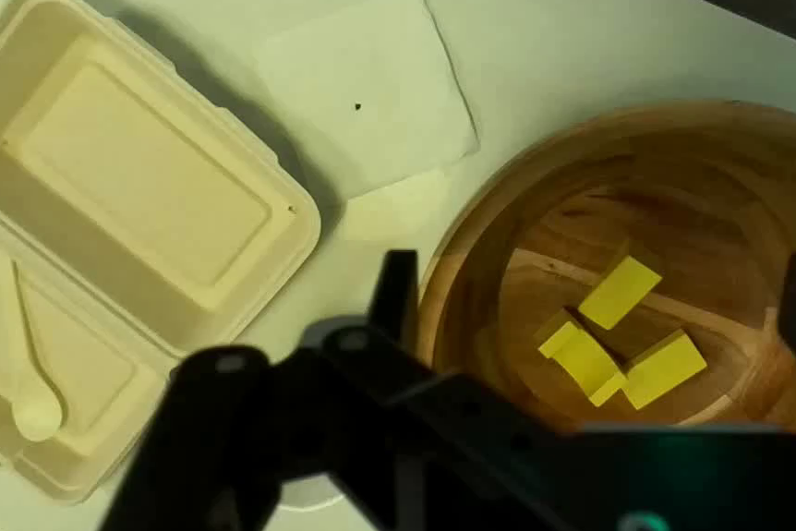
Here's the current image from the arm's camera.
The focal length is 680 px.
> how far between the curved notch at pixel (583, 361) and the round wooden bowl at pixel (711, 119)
The curved notch at pixel (583, 361) and the round wooden bowl at pixel (711, 119) are 8 inches apart.
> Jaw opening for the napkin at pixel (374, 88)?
The real width of the napkin at pixel (374, 88) is roughly 4 inches.
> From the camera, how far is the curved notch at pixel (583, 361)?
The curved notch at pixel (583, 361) sits 19 inches from the camera.
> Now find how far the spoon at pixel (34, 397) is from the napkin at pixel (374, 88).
Measured in 3D, the distance from the napkin at pixel (374, 88) to the spoon at pixel (34, 397) is 14 inches.
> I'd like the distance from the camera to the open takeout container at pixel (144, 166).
In camera coordinates, the open takeout container at pixel (144, 166) has a depth of 19 inches.
